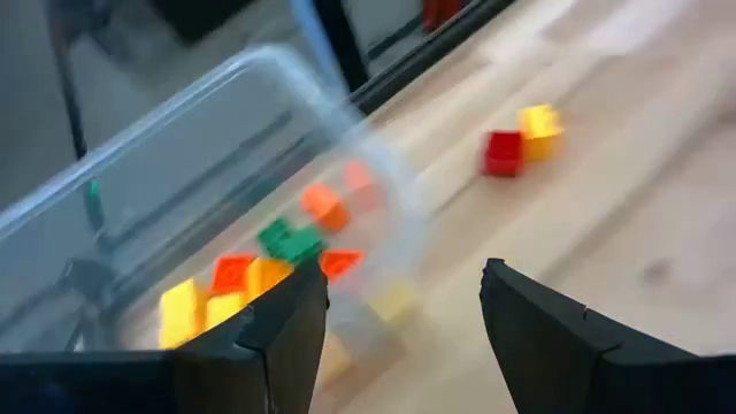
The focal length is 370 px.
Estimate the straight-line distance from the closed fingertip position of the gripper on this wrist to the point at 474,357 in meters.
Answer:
0.179

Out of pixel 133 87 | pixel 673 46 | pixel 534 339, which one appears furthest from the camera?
pixel 133 87

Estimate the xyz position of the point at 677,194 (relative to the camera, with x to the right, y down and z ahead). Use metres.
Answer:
(0.225, -0.011, 0.270)

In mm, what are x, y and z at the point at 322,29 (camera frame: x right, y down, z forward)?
(-151, -562, 1151)

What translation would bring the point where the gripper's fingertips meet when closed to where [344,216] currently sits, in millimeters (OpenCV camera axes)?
(-34, -14, 220)

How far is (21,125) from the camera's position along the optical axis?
232.8 centimetres

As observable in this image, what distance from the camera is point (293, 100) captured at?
237mm

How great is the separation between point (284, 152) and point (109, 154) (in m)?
0.151

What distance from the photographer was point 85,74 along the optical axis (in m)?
2.460

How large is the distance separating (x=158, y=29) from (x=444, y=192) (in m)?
2.891

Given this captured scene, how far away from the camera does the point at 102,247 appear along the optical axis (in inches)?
11.31

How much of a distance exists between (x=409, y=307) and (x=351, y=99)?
0.219 metres

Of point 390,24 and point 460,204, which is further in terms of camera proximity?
point 390,24

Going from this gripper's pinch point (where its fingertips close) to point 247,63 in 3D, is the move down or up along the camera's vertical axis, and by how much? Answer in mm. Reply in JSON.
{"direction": "up", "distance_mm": 114}

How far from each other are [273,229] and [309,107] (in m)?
0.151

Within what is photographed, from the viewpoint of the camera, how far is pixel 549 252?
276mm

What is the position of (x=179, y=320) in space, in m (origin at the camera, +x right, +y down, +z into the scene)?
(-0.152, 0.087, 0.295)

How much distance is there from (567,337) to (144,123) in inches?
10.38

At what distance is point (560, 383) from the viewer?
0.068 metres

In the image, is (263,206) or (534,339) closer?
(534,339)

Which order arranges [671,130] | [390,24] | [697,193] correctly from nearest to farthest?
[697,193] < [671,130] < [390,24]

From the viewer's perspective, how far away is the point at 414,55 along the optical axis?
1.291ft

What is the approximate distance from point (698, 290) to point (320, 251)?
262mm

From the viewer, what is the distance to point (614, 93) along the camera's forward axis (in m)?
0.325

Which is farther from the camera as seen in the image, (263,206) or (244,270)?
(263,206)

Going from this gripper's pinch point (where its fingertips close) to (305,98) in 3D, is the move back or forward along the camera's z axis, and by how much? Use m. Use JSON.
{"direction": "forward", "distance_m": 0.098}

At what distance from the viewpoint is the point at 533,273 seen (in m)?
0.272
